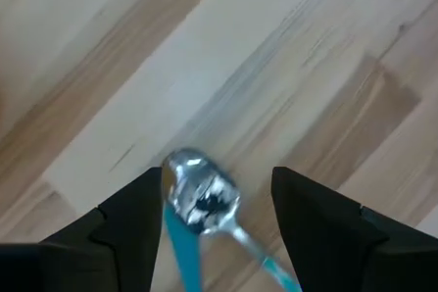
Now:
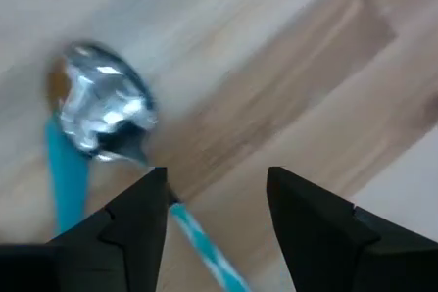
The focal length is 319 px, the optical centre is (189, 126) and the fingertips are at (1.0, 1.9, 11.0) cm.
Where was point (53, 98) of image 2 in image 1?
[167, 190]
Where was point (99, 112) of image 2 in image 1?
[194, 193]
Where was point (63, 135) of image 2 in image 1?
[175, 215]
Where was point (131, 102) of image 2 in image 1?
[217, 184]
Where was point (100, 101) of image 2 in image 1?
[194, 186]
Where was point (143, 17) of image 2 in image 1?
[221, 120]
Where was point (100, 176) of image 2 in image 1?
[206, 244]
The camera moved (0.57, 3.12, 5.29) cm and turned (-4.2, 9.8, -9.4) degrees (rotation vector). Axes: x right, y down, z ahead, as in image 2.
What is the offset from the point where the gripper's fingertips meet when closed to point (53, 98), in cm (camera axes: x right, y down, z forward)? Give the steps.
Same point in image 1: (167, 190)
Lens distortion: small
With the camera's turn undone = (167, 190) rotated by (4.2, -9.8, 9.4) degrees = (103, 159)
Parallax in y = 159 - 98 = 61 px
Pixels from centre = 159 - 126 = 33 px
Depth = (focal length · move down - pixels from centre · move ahead) / parallax = (319 · 3.12 - 33 · 5.29) / 61 = (995.28 - 174.57) / 61 = 820.71 / 61 = 13.5 cm
Right of the camera = (x - centre x) · depth / focal length = (53 - 189) · 13.5 / 319 = -5.8 cm
Down from the camera = (y - centre y) · depth / focal length = (98 - 126) · 13.5 / 319 = -1.2 cm
From the fingertips = (right, down, depth) - fingertips = (-5.8, -1.2, 13.5) - (1.0, 1.9, 11.0) = (-6.8, -3.1, 2.5) cm
Would closing now pinch that exact spot? no
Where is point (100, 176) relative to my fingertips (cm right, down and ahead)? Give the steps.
Same point in image 1: (206, 244)
Lens distortion: small
With the camera's turn undone = (206, 244) rotated by (4.2, -9.8, 9.4) degrees = (134, 216)
Parallax in y = 216 - 176 = 40 px
Pixels from centre = 216 - 126 = 90 px
Depth = (focal length · move down - pixels from centre · move ahead) / parallax = (319 · 3.12 - 90 · 5.29) / 40 = (995.28 - 476.1) / 40 = 519.18 / 40 = 13.0 cm
Right of the camera = (x - centre x) · depth / focal length = (100 - 189) · 13.0 / 319 = -3.6 cm
Down from the camera = (y - centre y) · depth / focal length = (176 - 126) · 13.0 / 319 = 2.0 cm
From the fingertips = (right, down, depth) - fingertips = (-3.6, 2.0, 13.0) - (1.0, 1.9, 11.0) = (-4.6, 0.1, 2.0) cm
Would closing now pinch that exact spot? no
